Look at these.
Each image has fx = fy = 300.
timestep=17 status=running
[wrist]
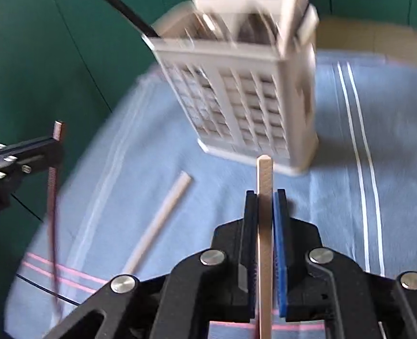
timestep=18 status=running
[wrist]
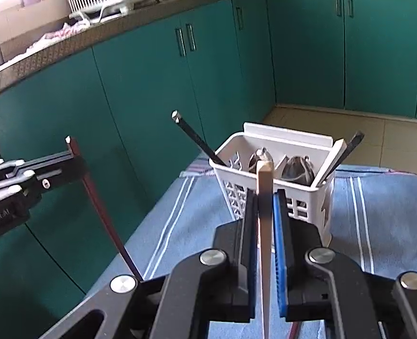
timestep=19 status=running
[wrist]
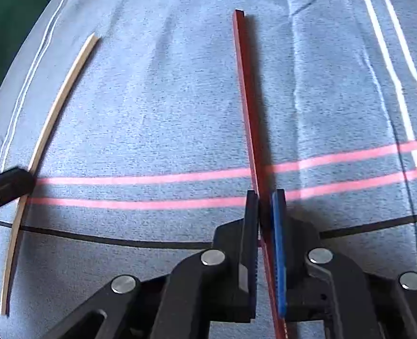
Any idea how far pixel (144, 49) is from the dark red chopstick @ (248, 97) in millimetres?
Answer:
95 millimetres
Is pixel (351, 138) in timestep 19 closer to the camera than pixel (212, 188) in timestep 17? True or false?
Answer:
True
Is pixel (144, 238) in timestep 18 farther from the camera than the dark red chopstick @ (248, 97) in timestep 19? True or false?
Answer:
True
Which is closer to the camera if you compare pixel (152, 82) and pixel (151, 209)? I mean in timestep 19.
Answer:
Pixel (151, 209)
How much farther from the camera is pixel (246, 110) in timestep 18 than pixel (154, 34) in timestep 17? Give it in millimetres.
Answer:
1168 millimetres
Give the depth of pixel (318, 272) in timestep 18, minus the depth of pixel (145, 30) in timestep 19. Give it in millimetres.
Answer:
-132 millimetres
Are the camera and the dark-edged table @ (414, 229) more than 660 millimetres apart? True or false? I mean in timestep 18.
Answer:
False
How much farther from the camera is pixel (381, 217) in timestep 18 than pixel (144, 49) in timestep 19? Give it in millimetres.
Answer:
193 millimetres
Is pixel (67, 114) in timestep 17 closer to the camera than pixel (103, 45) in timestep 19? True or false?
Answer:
False
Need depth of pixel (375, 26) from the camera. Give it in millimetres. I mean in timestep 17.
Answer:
1216 millimetres
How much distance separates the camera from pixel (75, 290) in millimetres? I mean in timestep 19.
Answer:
155 millimetres
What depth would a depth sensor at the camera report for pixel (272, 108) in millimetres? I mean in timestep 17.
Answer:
235 millimetres
